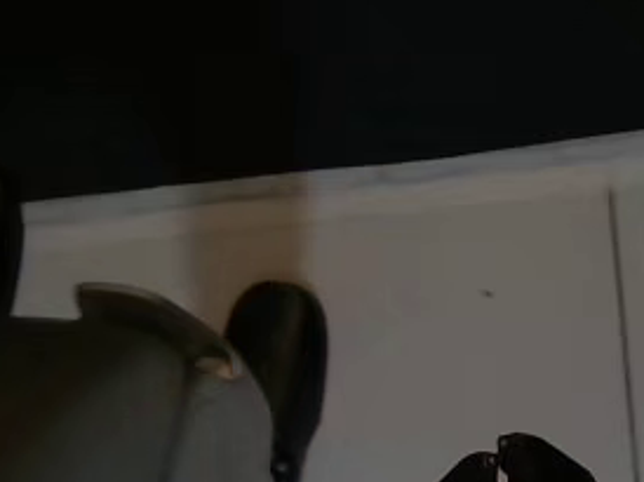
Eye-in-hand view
**Question:** Depth reading at the surface at [349, 384]?
A. 614mm
B. 1021mm
**Answer:** A

**Question:** 1000mm — is the surface at [283, 255] closer than that to the camera?
A. No
B. Yes
**Answer:** B

**Question:** What's the distance to the surface at [323, 419] from the camera position?
A. 616mm
B. 2854mm
C. 286mm
D. 1326mm
**Answer:** A

**Question:** So how far is the surface at [553, 222] from the surface at [433, 302]?
A. 64mm
B. 92mm
**Answer:** B

